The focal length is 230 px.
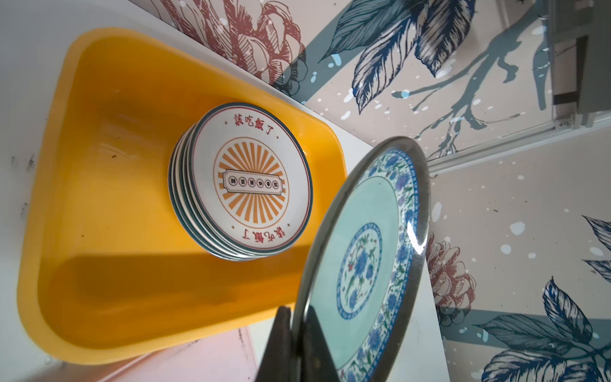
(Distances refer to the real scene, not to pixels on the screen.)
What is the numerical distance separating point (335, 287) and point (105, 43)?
25.1 cm

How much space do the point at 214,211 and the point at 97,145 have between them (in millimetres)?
126

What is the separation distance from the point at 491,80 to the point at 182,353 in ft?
2.221

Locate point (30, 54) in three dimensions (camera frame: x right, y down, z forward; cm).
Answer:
(-25.1, -11.6, 19.7)

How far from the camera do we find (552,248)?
2.036 feet

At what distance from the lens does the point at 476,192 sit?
753 mm

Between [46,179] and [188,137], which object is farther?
[188,137]

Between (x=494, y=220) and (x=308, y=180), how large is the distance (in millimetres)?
659

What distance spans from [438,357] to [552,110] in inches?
25.88

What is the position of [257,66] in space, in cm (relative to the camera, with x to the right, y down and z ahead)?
(-8.5, -20.7, 40.3)

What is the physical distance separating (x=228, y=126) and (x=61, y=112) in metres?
0.150

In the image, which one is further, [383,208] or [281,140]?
[281,140]

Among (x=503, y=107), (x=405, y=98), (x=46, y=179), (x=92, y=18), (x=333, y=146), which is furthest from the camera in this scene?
(x=503, y=107)

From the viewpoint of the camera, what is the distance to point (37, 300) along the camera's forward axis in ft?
0.419

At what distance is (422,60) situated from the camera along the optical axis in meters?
0.438

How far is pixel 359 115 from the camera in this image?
0.571 metres

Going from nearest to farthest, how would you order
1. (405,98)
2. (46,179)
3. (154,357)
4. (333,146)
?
(46,179)
(154,357)
(333,146)
(405,98)

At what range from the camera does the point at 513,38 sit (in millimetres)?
411

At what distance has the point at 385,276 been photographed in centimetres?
17.1

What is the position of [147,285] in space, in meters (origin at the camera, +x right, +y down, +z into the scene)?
(-0.154, 0.086, 0.223)

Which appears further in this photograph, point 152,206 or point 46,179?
point 152,206

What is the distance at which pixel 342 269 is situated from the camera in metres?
0.123

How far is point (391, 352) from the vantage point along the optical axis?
17.0 centimetres
